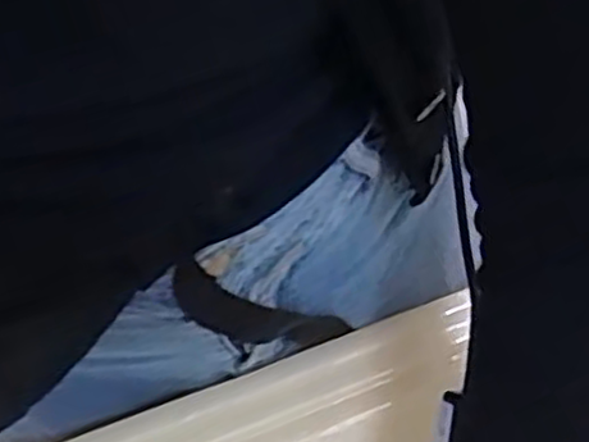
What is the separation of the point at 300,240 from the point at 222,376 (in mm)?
148

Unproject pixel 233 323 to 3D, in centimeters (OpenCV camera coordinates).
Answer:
(-2.7, 4.8, 41.2)

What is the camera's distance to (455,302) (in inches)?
21.61

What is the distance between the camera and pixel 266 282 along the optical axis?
1.393 ft

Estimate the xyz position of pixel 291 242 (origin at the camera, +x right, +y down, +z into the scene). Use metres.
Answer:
(0.000, 0.011, 0.425)

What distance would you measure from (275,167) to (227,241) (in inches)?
1.74

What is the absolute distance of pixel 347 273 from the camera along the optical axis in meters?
0.479

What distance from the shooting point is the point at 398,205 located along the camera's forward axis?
1.613ft

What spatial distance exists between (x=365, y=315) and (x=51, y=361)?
0.643 feet

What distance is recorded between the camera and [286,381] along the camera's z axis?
525mm

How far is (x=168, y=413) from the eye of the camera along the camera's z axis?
0.526 metres

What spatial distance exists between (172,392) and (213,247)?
0.186 m

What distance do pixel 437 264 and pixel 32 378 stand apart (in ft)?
0.855

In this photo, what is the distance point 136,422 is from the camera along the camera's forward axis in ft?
1.732

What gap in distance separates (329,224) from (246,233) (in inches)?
2.14

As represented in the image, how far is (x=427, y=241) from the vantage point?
0.546m

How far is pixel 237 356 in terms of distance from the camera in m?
0.507

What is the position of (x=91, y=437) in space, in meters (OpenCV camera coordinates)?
(-0.114, 0.126, 0.528)
